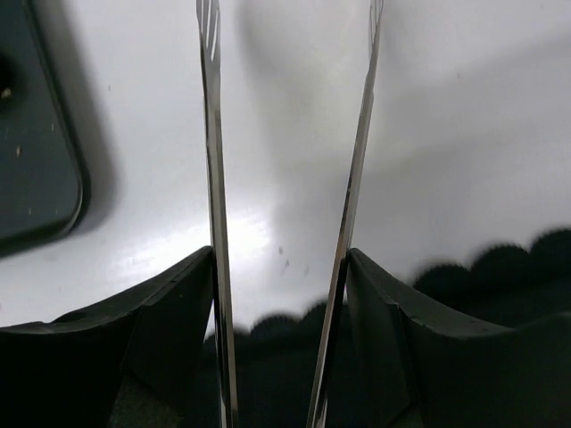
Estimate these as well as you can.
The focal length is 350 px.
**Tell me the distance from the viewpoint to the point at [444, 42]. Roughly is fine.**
about 22 centimetres

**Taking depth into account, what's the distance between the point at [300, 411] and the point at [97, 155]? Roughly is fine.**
about 22 centimetres

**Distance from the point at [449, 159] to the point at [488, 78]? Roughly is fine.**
about 5 centimetres

